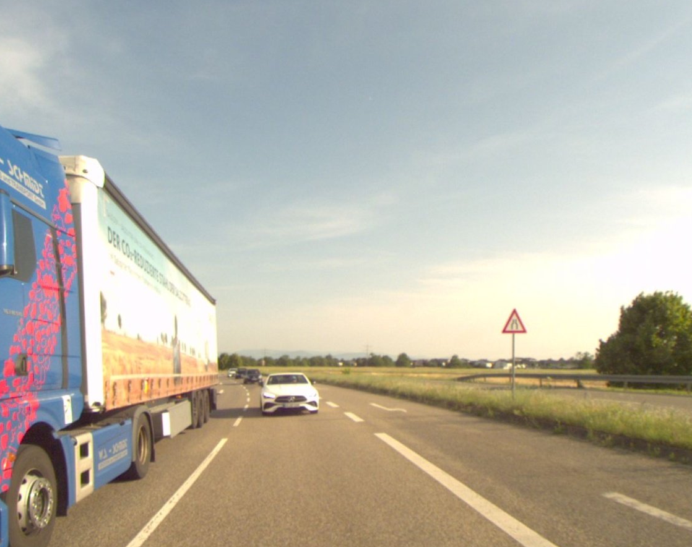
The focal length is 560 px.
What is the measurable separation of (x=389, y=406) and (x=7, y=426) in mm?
18065

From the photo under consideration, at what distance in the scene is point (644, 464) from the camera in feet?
28.3

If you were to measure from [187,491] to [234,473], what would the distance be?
140 centimetres

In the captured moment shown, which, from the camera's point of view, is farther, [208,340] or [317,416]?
[317,416]

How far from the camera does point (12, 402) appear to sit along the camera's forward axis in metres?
4.20

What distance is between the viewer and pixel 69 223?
609 cm

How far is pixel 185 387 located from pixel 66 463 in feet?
22.7

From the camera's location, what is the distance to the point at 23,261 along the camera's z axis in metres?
4.76

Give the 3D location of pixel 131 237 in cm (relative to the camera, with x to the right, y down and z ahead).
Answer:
(-313, -50, 821)

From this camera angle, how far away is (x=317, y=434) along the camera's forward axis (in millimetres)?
13416

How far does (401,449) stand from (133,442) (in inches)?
212

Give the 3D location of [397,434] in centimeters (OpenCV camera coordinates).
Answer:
(122, 384, 1310)

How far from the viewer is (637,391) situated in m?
25.3

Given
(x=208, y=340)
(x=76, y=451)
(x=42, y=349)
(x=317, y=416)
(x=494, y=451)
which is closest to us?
(x=42, y=349)

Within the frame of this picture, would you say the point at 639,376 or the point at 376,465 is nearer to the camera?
the point at 376,465

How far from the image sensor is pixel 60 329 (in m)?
5.38

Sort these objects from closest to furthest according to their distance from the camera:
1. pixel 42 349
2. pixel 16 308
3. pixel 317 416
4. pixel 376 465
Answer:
pixel 16 308 → pixel 42 349 → pixel 376 465 → pixel 317 416

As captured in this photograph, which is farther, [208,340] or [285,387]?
[285,387]

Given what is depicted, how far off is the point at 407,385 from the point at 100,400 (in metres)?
23.3

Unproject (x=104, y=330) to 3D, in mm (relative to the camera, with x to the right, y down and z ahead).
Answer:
(-2822, 662, 6378)

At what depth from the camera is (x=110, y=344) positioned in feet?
21.6

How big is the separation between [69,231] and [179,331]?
5733 millimetres

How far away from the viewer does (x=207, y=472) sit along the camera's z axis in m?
8.77
